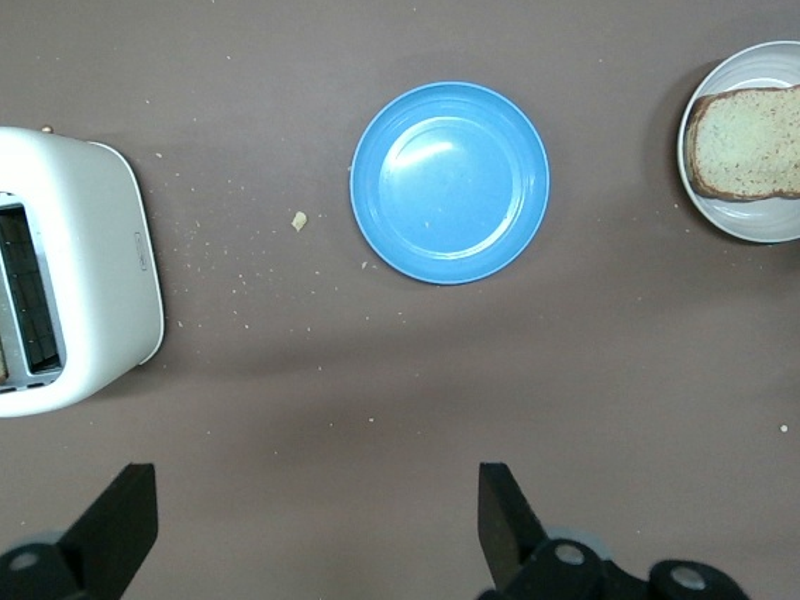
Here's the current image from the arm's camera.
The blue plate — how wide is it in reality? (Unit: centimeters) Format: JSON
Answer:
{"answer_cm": 19.8}
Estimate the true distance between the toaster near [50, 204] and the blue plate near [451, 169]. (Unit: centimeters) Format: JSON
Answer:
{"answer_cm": 36.2}
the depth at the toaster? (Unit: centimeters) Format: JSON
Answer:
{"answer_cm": 40.4}
